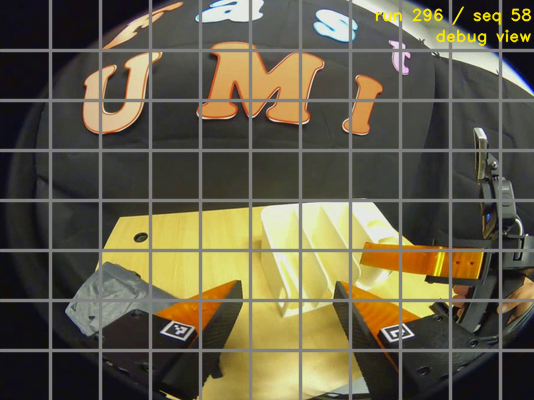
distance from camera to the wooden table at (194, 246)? Approximately 568mm.
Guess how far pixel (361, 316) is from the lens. Approximately 77mm.
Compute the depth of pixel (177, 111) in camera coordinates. Approximately 484mm.
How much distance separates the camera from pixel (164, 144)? Approximately 542mm.
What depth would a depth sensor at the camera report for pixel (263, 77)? Approximately 477mm.
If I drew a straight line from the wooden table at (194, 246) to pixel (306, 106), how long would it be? Approximately 653mm.
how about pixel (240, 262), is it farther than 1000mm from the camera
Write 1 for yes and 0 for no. 0
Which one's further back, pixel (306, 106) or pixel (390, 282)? Pixel (306, 106).
